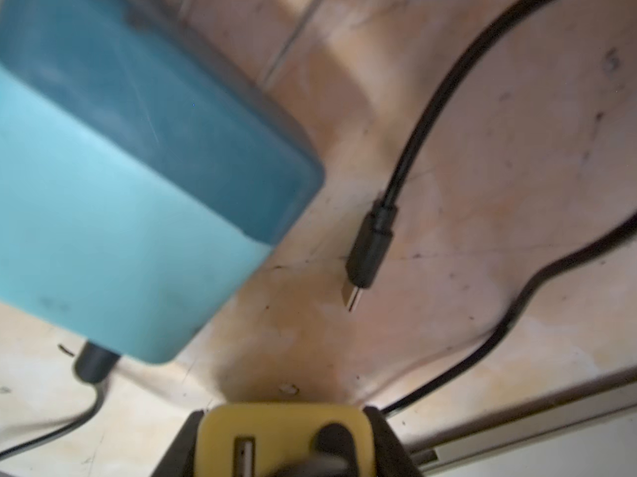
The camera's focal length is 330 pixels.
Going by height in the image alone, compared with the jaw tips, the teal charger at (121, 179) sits higher.
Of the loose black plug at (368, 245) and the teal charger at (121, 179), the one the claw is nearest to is the loose black plug.
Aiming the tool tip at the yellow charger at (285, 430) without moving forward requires 0 cm right and 2 cm up.
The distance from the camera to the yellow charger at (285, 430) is 8 cm.
